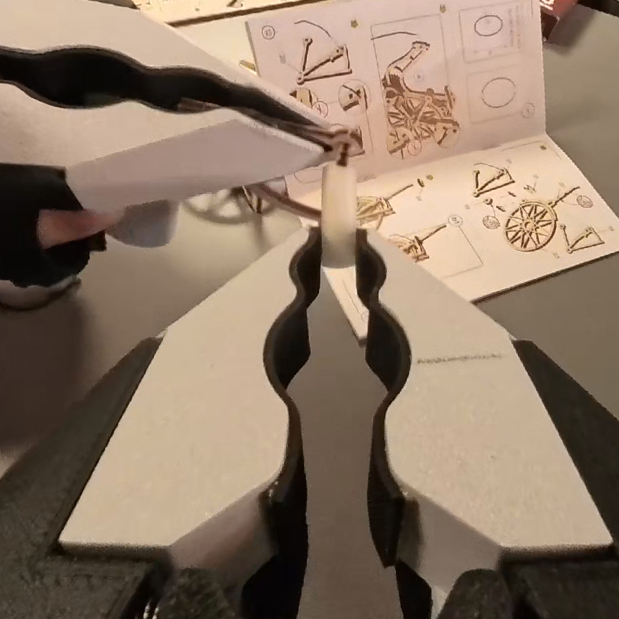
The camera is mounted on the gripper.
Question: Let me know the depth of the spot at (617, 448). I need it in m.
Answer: I'd estimate 0.075 metres.

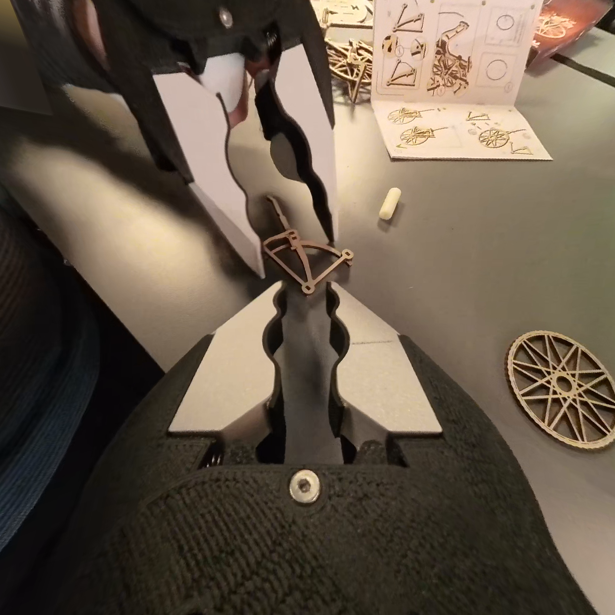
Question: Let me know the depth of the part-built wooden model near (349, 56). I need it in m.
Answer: I'd estimate 0.260 metres.

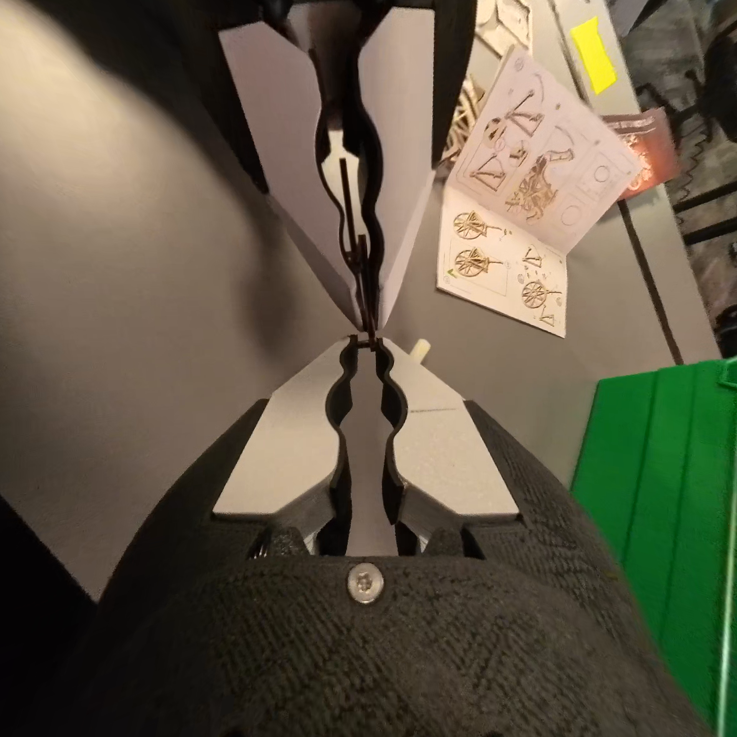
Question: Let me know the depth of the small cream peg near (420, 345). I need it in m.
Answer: I'd estimate 0.207 metres.

